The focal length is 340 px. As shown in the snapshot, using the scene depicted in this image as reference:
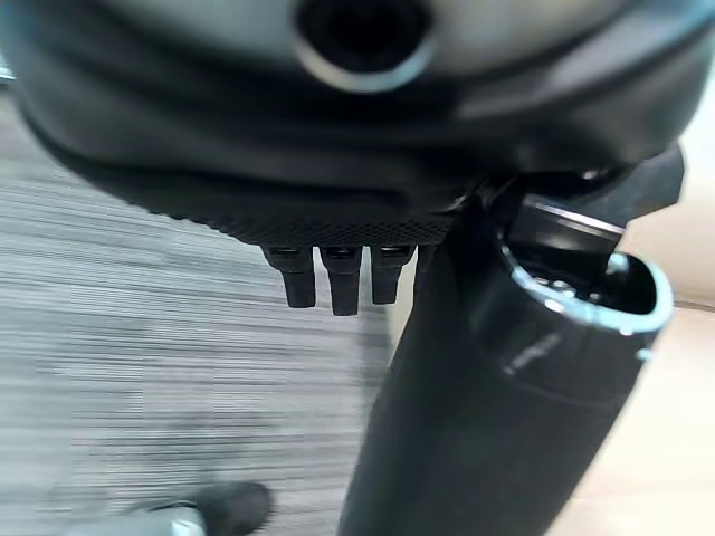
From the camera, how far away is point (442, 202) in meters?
0.071

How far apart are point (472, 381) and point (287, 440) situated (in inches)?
21.10

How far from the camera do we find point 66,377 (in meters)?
0.477

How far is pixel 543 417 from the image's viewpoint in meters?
0.070

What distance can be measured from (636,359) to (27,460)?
0.668 metres

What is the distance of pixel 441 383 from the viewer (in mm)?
78

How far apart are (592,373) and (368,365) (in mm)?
558

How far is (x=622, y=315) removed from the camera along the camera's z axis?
6.1 centimetres

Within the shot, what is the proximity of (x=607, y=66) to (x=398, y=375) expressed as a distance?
0.245ft

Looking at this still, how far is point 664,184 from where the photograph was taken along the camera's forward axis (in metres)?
0.068

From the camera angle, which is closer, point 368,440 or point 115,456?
point 368,440

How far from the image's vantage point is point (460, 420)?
0.251 feet

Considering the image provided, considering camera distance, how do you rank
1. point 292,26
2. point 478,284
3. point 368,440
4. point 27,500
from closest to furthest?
point 292,26
point 478,284
point 368,440
point 27,500

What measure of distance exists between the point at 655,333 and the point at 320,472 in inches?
22.38

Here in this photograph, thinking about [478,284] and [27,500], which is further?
[27,500]

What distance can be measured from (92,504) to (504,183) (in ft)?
2.071

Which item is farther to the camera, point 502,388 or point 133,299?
point 133,299

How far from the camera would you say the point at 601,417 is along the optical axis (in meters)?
0.072

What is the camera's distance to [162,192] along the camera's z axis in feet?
0.209

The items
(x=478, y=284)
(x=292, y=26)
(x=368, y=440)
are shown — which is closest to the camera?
(x=292, y=26)

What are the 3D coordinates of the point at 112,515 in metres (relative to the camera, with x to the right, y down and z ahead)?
(-0.347, 0.311, 0.444)

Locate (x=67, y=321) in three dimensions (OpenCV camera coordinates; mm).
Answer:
(-454, 59, 499)

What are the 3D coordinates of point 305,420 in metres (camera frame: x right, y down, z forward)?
(-0.111, 0.226, 0.547)
